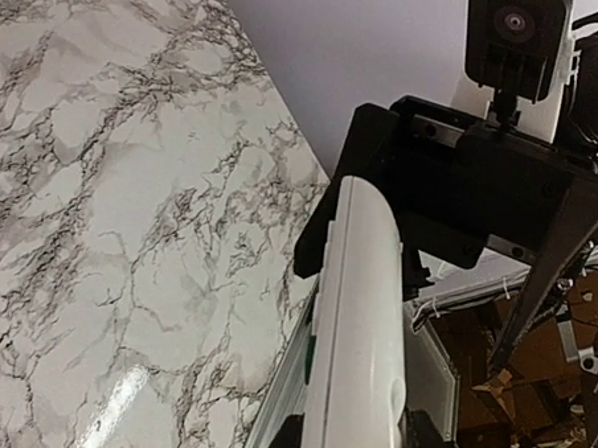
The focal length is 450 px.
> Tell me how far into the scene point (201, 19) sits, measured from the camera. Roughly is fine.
Around 58 centimeters.
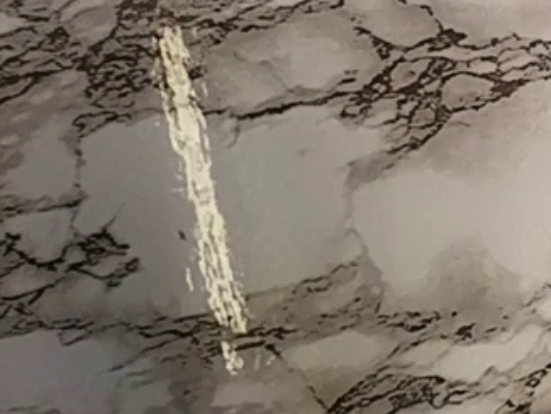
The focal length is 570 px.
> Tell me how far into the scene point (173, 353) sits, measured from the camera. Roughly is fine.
Around 11 centimeters.
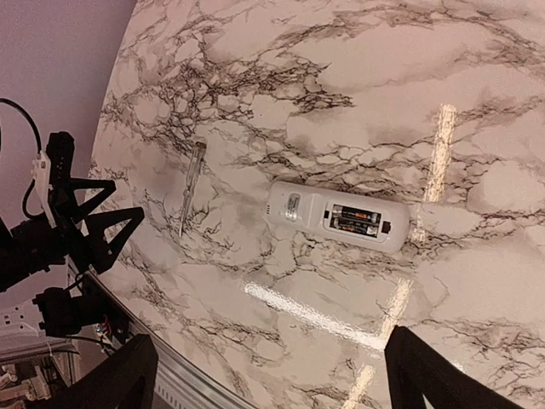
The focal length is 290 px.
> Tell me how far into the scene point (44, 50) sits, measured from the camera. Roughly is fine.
Around 46 centimeters.
